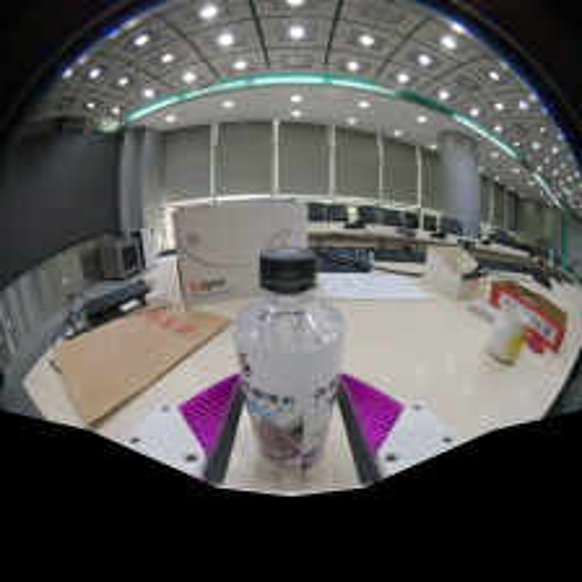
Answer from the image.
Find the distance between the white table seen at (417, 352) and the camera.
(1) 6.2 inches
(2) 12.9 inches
2
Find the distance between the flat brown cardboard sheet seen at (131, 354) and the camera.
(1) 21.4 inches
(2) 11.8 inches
2
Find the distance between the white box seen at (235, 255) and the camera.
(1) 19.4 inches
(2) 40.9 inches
1
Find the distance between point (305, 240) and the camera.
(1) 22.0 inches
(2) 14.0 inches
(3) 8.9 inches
1
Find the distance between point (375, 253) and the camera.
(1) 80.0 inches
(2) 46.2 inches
1
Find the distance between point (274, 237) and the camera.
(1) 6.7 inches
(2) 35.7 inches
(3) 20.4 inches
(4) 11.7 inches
3
